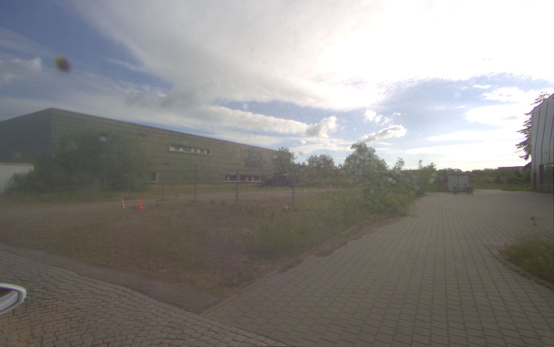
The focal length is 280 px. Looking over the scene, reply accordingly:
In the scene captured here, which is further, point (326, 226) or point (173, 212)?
point (173, 212)

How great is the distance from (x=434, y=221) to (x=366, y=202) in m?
3.21

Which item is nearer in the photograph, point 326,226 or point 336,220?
point 326,226

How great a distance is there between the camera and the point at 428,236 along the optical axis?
762 centimetres

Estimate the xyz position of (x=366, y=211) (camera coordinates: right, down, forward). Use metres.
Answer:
(3.55, 1.25, 11.34)

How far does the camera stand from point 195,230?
8.48 meters

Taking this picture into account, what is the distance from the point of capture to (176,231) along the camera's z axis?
8388mm

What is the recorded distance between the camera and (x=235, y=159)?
227 ft

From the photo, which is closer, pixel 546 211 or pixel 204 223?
pixel 204 223

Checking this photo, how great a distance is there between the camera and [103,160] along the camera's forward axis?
27414 millimetres

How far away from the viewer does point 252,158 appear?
75751 millimetres

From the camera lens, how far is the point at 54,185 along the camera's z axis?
23950 millimetres

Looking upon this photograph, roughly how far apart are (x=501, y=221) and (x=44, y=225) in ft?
53.2

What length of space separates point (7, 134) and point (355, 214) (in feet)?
188

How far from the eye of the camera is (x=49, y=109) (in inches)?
1475

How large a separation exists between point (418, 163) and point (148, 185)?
29984 mm

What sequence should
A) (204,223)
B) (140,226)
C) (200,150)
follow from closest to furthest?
(204,223)
(140,226)
(200,150)

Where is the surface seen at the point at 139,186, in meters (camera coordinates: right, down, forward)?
(-14.07, 0.70, 28.97)

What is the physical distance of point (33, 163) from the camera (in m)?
23.7

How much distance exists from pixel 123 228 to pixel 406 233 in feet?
28.2

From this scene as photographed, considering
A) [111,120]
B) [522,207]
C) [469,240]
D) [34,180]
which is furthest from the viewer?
[111,120]

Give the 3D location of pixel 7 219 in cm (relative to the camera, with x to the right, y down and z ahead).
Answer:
(-1023, 148, 1073)

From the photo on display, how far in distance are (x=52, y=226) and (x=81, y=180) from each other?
20159 millimetres
